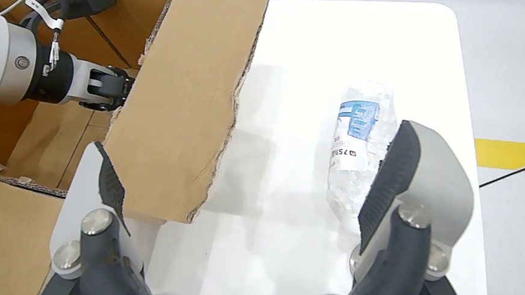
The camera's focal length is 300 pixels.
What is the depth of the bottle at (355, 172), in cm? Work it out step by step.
True size ≈ 17.7 cm
Endpoints: (343, 226), (376, 82)
Size in the image = √((376 − 343)² + (226 − 82)²) = 148 px
Depth = focal length × true size / size in the image = 300 × 17.7 / 148 = 35.9 cm
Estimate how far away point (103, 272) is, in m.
0.068
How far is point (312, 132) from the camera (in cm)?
39.8
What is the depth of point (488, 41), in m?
1.137
